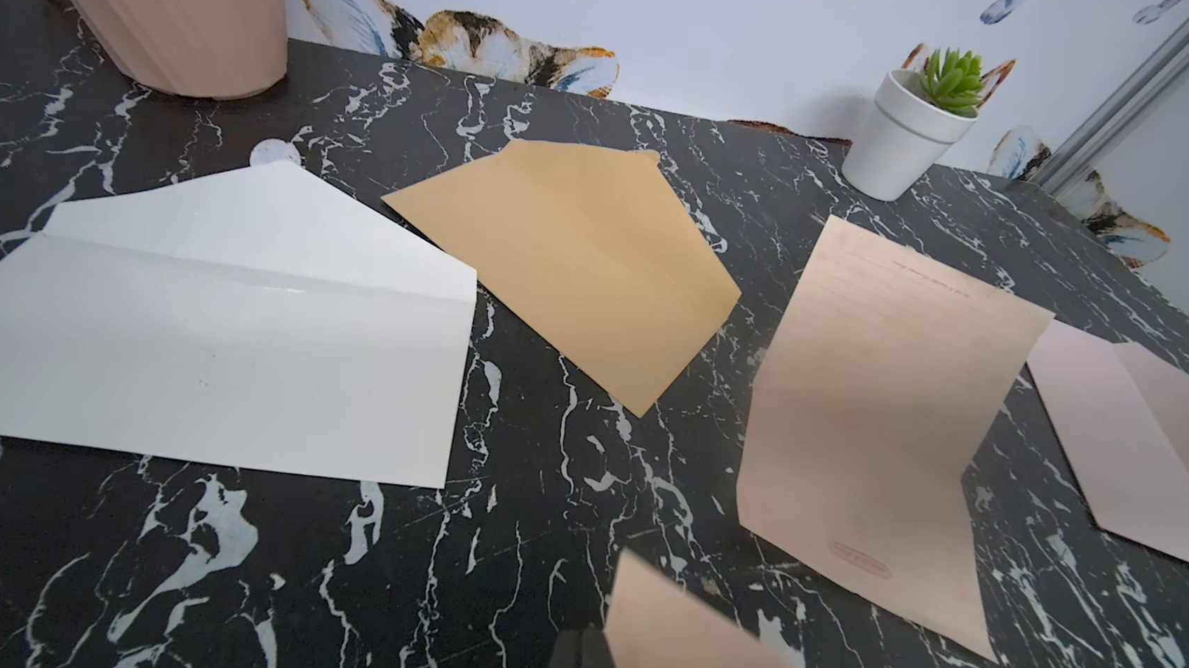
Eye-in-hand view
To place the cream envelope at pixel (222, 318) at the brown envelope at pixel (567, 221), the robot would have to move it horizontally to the right in the image.
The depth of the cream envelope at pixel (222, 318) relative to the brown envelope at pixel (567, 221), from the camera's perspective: closer.
